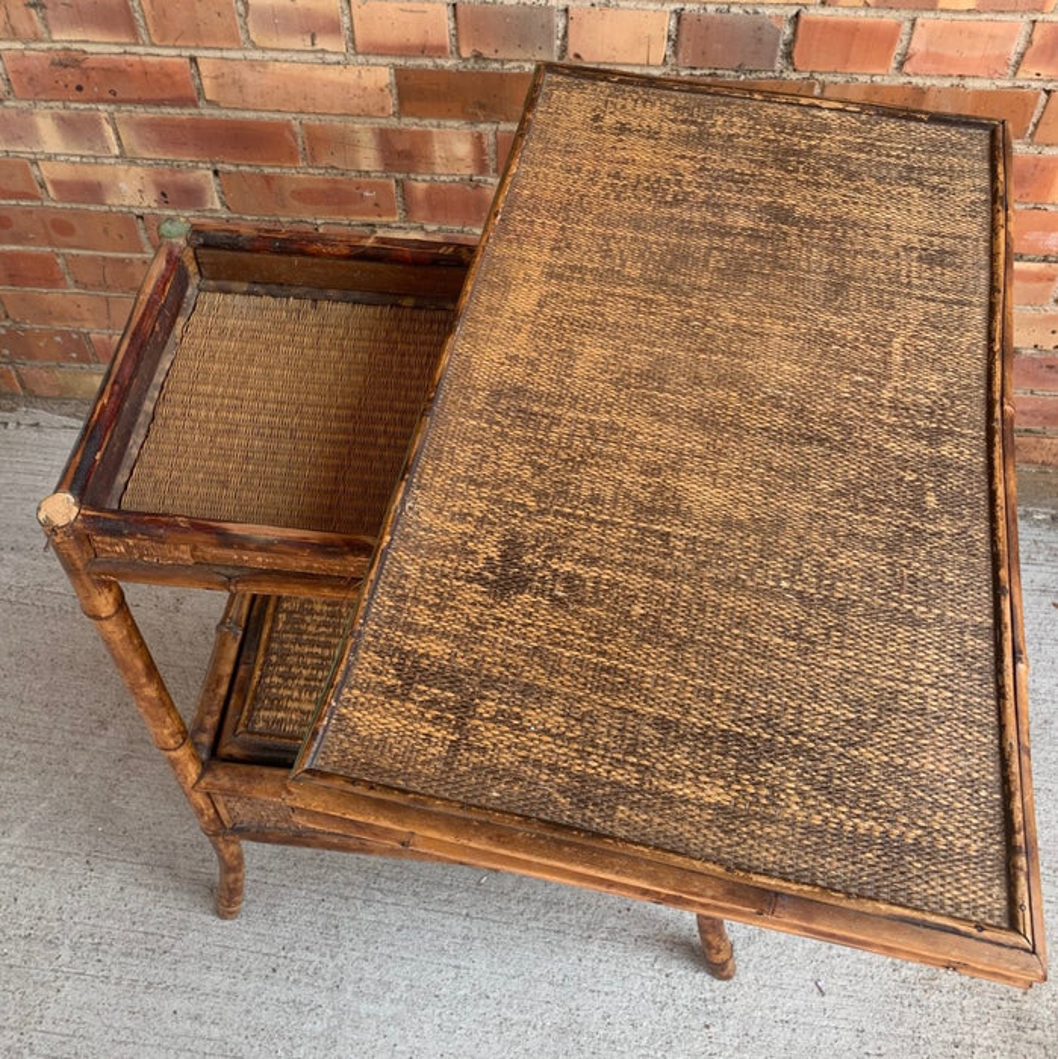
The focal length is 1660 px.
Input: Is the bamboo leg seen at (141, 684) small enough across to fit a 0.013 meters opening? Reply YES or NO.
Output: NO
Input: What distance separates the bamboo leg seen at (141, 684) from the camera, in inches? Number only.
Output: 60.9
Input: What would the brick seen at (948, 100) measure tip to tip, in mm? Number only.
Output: 227
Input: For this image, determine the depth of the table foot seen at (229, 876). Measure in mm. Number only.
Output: 1784
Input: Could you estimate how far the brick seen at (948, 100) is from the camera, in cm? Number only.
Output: 177.9
